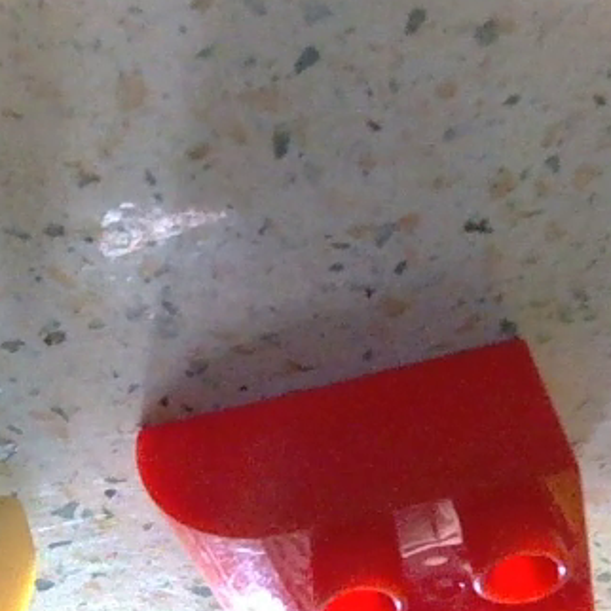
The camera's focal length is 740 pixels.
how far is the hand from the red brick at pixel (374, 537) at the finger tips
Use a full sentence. Distance from the claw tips to the red brick at pixel (374, 537) is estimated at 1.9cm.
